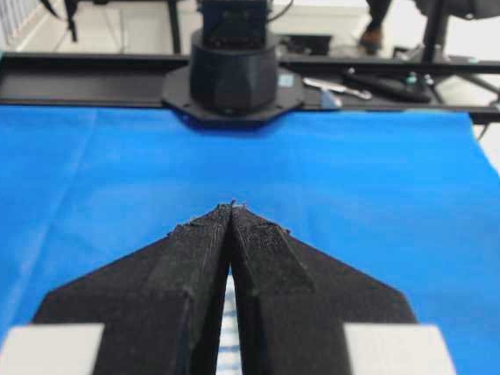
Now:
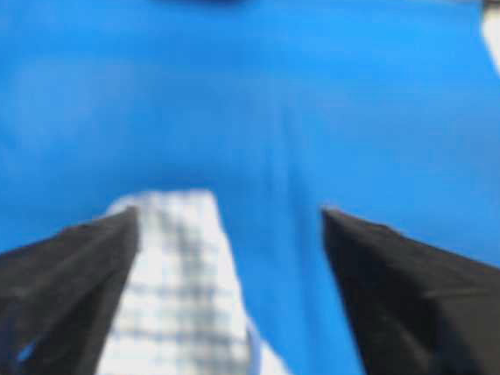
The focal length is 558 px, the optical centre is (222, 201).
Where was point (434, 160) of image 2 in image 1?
[438, 236]
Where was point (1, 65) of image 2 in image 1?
[73, 190]
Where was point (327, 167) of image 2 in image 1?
[346, 247]
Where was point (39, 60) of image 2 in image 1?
[103, 185]
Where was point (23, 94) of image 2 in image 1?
[91, 209]
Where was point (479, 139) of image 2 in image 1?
[476, 217]
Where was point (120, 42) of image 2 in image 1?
[166, 167]
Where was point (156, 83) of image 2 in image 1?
[198, 194]
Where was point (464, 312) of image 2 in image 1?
on the gripper
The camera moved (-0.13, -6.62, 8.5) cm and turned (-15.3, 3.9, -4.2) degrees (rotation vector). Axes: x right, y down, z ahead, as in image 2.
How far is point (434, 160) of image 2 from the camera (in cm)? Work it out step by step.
Match in image 1: (438, 236)
Lens distortion: small
Without the rotation = (438, 236) rotated by (15.3, -3.9, 4.2) degrees = (401, 101)
Shift in y = 101 - 160 = -59 px
Pixels from centre = 101 - 201 = -100 px
Depth = (focal length * move down - pixels from centre * move ahead) / shift = (558 * (-6.62) - (-100) * 8.5) / (-59) = (-3693.96 - (-850)) / (-59) = -2843.96 / (-59) = 48.2 cm
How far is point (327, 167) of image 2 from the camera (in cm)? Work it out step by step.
Match in image 1: (346, 247)
Lens distortion: small
Without the rotation = (346, 247) rotated by (15.3, -3.9, 4.2) degrees = (310, 105)
Shift in y = 105 - 167 = -62 px
Pixels from centre = 105 - 201 = -96 px
Depth = (focal length * move down - pixels from centre * move ahead) / shift = (558 * (-6.62) - (-96) * 8.5) / (-62) = (-3693.96 - (-816)) / (-62) = -2877.96 / (-62) = 46.4 cm
